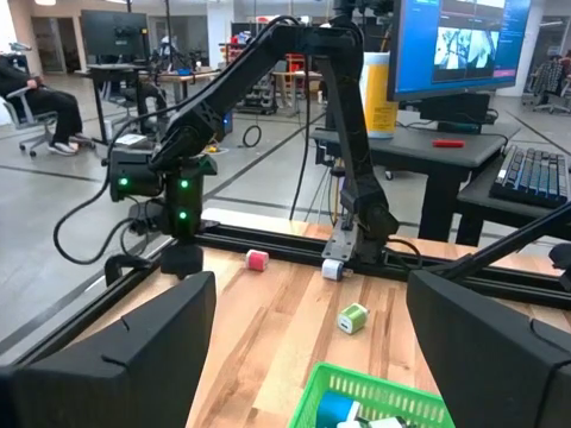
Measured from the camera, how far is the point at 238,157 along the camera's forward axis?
14.705 feet

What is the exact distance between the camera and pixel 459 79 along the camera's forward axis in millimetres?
1072

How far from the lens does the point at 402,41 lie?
2.846 ft

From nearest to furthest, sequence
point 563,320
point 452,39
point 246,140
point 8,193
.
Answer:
point 563,320 < point 452,39 < point 8,193 < point 246,140

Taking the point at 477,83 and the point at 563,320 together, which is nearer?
the point at 563,320

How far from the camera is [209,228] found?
0.82 m

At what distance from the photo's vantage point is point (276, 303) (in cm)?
61.0

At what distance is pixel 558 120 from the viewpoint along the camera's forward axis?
17.390 feet

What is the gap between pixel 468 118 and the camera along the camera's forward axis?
45.80 inches

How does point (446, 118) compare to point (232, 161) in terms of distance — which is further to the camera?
point (232, 161)

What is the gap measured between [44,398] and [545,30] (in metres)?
6.87

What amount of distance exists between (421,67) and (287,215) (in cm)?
217.9

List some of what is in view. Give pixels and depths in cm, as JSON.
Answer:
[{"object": "white block", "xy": [333, 270], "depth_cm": 66.4}, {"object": "monitor", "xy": [453, 48], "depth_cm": 101.2}, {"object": "wooden table", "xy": [275, 315], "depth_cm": 58.5}, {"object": "green-and-white block", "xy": [353, 318], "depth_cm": 54.5}, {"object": "keyboard", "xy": [538, 176], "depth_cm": 92.6}, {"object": "green tray", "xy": [371, 398], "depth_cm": 40.5}]

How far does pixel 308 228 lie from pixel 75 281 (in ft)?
6.07

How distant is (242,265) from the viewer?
0.71m

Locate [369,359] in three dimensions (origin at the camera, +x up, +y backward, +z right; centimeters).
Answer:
(-19.1, -50.4, 11.0)

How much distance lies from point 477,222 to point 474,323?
952 mm

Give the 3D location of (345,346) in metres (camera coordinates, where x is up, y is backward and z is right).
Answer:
(-0.181, -0.526, 0.082)
